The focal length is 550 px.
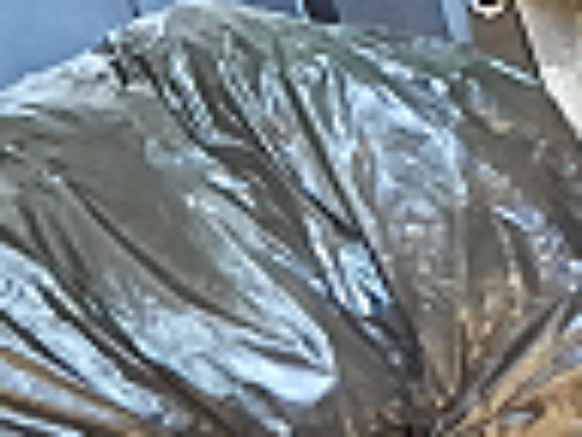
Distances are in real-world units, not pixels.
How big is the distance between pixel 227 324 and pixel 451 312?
4.9 cm

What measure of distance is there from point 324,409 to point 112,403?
4.4 centimetres

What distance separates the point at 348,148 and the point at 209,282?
4.8 centimetres

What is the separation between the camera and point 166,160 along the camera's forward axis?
0.141 m

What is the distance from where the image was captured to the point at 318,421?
11.3 cm

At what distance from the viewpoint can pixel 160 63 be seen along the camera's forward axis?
0.544 ft

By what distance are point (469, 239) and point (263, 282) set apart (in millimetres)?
49

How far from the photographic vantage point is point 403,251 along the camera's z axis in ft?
0.416

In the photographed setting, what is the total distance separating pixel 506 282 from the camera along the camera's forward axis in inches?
5.18

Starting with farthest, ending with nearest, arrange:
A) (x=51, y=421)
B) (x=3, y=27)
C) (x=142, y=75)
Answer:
(x=3, y=27)
(x=142, y=75)
(x=51, y=421)

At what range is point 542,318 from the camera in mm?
132

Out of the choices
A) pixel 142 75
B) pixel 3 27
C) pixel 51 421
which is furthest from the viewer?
pixel 3 27

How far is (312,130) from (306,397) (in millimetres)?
66

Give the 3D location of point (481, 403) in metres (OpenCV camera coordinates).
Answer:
(0.040, 0.040, 0.122)

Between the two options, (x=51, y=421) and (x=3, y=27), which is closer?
(x=51, y=421)

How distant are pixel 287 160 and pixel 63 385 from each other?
0.073m

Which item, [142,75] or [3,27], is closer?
[142,75]

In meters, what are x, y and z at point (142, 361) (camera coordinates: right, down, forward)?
(-0.032, 0.031, 0.116)

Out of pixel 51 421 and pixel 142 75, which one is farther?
pixel 142 75

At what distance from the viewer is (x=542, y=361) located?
0.129 metres

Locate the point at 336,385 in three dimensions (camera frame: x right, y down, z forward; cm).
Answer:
(0.9, 3.4, 11.4)

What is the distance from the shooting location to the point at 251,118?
145 millimetres

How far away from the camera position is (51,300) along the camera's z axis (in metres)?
0.121
